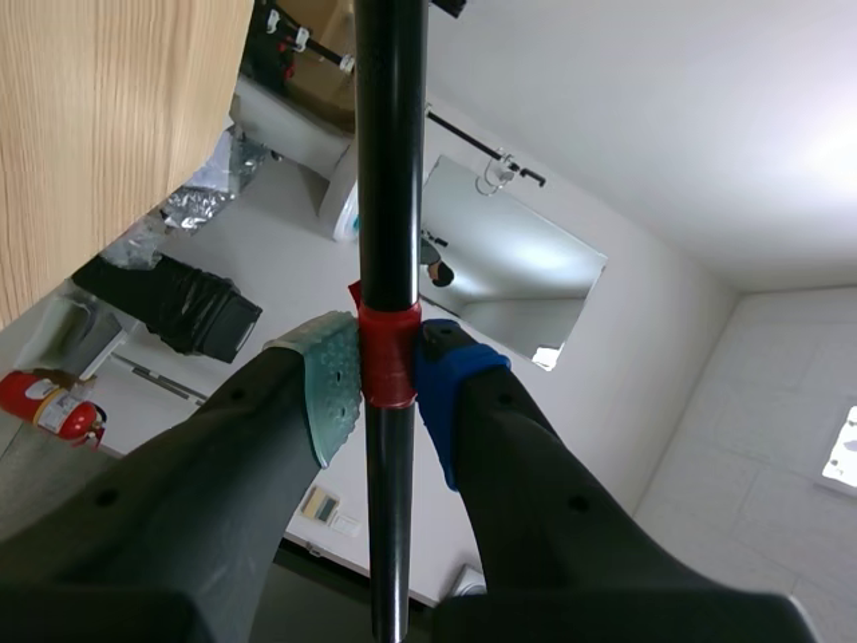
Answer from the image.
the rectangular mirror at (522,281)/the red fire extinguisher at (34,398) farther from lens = The rectangular mirror.
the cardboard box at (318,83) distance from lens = 2001 millimetres.
